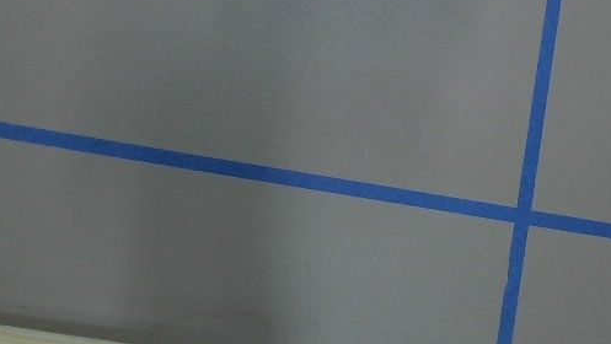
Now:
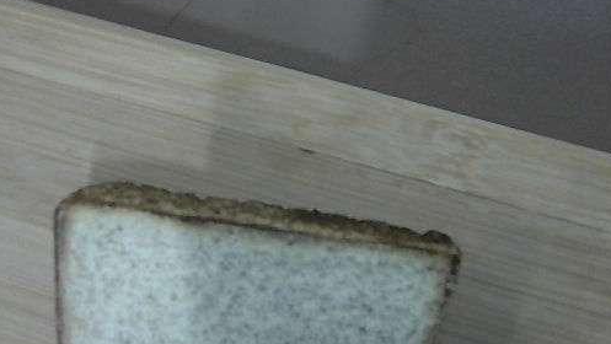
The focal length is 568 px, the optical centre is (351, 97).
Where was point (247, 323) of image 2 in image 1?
out of view
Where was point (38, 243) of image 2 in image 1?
out of view
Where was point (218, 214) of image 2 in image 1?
out of view
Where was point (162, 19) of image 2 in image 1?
[145, 337]
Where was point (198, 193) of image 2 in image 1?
out of view
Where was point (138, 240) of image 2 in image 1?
out of view
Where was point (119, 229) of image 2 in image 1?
out of view
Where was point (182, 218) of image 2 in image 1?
out of view
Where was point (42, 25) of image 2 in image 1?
out of view
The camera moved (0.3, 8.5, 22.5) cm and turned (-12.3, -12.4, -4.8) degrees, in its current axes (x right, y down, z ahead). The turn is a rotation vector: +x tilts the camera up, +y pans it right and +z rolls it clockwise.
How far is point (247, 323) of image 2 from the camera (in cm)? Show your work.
Match in image 1: out of view, so can't triangulate
Estimated depth ≈ 15.5 cm
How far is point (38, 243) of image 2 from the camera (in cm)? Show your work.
Match in image 1: out of view, so can't triangulate
Estimated depth ≈ 17.5 cm
